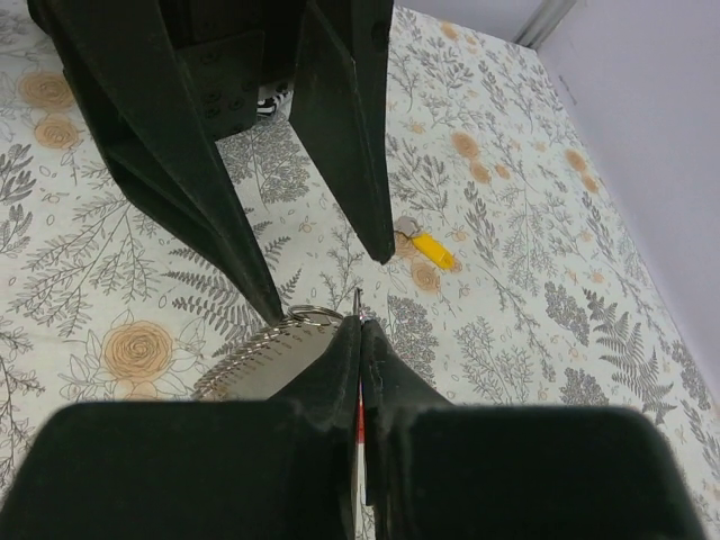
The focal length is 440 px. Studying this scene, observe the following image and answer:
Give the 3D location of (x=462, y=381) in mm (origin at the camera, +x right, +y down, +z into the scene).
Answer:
(82, 89, 365)

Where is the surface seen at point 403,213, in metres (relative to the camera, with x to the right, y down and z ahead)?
(0.038, -0.059, 0.422)

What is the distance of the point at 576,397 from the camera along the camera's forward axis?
411 mm

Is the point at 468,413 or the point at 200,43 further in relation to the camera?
the point at 200,43

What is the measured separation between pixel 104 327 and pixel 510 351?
32.4cm

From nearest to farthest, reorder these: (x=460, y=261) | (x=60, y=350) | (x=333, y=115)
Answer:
(x=333, y=115)
(x=60, y=350)
(x=460, y=261)

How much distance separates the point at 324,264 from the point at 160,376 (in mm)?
147

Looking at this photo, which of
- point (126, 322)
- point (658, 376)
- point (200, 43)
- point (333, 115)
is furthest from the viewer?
point (658, 376)

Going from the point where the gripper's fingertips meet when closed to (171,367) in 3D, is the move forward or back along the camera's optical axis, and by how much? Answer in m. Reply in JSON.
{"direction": "forward", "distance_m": 0.127}

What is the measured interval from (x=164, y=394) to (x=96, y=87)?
0.200 m

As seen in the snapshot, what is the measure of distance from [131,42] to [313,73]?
0.069 m

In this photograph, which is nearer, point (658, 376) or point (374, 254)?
point (374, 254)

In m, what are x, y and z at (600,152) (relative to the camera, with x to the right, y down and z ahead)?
(0.349, -0.181, 0.645)

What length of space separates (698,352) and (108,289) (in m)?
0.631

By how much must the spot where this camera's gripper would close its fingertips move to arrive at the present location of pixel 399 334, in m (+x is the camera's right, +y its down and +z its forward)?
(0.030, 0.030, 0.210)

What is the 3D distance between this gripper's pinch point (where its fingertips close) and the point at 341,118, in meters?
0.073

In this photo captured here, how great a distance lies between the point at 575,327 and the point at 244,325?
33.6cm

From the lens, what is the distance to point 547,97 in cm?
66.2

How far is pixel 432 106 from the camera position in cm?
52.2

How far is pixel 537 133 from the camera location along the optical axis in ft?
1.966

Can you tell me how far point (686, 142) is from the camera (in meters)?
0.544

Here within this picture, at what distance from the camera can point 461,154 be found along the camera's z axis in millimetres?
503

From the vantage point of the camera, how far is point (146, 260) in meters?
0.300

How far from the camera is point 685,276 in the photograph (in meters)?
0.549

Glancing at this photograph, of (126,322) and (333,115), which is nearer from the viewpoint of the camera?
(333,115)

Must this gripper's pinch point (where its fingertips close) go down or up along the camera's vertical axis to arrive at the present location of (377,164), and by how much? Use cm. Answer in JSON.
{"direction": "up", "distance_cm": 5.7}

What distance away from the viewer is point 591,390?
1.388ft
